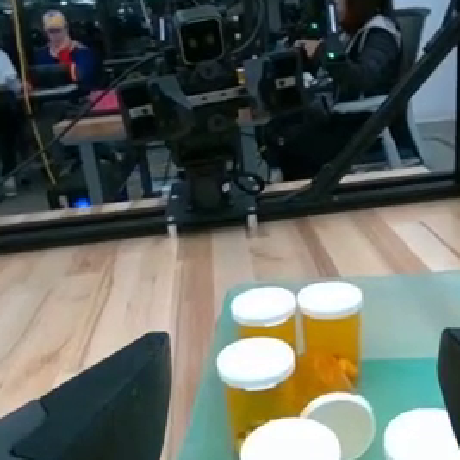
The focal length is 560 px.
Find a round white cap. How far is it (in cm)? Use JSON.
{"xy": [329, 298], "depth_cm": 39.2}
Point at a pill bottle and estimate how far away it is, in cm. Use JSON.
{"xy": [292, 448], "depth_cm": 25.4}
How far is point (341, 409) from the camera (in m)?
0.323
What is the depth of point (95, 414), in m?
0.072
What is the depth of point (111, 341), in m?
0.502
